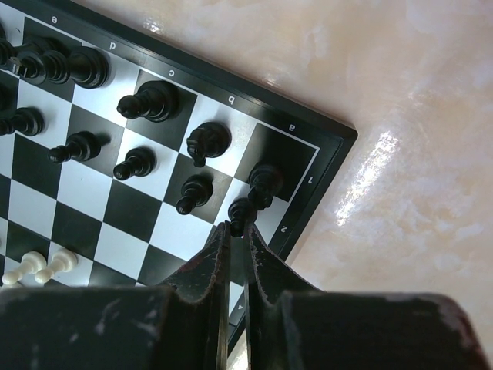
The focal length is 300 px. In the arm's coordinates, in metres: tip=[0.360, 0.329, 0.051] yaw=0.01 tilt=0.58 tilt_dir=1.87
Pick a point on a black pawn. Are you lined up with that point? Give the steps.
Black pawn: pixel (197, 189)
Spot straight below the gripper: (250, 203)
Gap right in the image ≈ -0.024 m
Gap up in the image ≈ 0.015 m
Image right, in the arm's axes = (cos(yaw), sin(yaw)) = (cos(0.01), sin(0.01)) = (1.000, 0.010)
Image up, in the arm's axes = (-sin(yaw), cos(yaw)) = (-0.010, 1.000)
Move = gap right · image right + gap up · image up = -0.024 · (1.000, 0.010) + 0.015 · (-0.010, 1.000) = (-0.024, 0.015) m
New position = tip + move = (0.360, 0.329) + (-0.024, 0.015) = (0.336, 0.344) m
Length of the move = √((-0.024)² + 0.015²) = 0.028 m
Lined up (within 0.02 m)? 0.028 ≥ 0.02, so no
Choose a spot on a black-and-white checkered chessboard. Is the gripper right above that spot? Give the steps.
Black-and-white checkered chessboard: pixel (129, 237)
Spot straight below the gripper: (250, 203)
Gap right in the image ≈ -0.072 m
Gap up in the image ≈ -0.022 m
Image right, in the arm's axes = (cos(yaw), sin(yaw)) = (cos(0.01), sin(0.01)) = (1.000, 0.010)
Image up, in the arm's axes = (-sin(yaw), cos(yaw)) = (-0.010, 1.000)
Move = gap right · image right + gap up · image up = -0.072 · (1.000, 0.010) + (-0.022) · (-0.010, 1.000) = (-0.072, -0.023) m
New position = tip + move = (0.360, 0.329) + (-0.072, -0.023) = (0.288, 0.306) m
Length of the move = √((-0.072)² + (-0.023)²) = 0.076 m
Lined up (within 0.02 m)? 0.076 ≥ 0.02, so no
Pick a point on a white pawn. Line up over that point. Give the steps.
White pawn: pixel (64, 261)
Spot straight below the gripper: (250, 203)
Gap right in the image ≈ -0.117 m
Gap up in the image ≈ -0.043 m
Image right, in the arm's axes = (cos(yaw), sin(yaw)) = (cos(0.01), sin(0.01)) = (1.000, 0.010)
Image up, in the arm's axes = (-sin(yaw), cos(yaw)) = (-0.010, 1.000)
Move = gap right · image right + gap up · image up = -0.117 · (1.000, 0.010) + (-0.043) · (-0.010, 1.000) = (-0.117, -0.044) m
New position = tip + move = (0.360, 0.329) + (-0.117, -0.044) = (0.243, 0.285) m
Length of the move = √((-0.117)² + (-0.044)²) = 0.125 m
Lined up already (within 0.02 m)? 0.125 ≥ 0.02, so no
